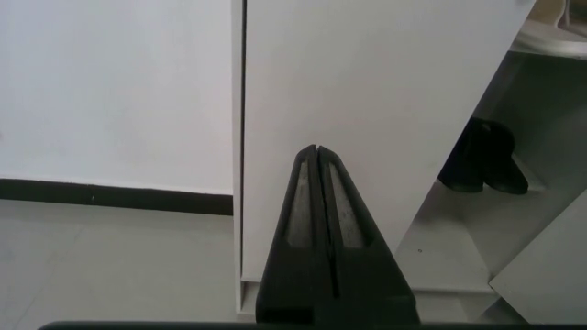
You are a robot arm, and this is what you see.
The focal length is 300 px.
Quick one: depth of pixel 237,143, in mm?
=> 295
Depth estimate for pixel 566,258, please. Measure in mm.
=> 416
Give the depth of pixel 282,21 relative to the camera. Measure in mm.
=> 227
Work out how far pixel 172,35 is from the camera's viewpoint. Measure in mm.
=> 476
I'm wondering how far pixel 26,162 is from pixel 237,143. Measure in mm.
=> 616
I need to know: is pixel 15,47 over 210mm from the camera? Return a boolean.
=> True
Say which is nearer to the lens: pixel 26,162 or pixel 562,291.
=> pixel 562,291
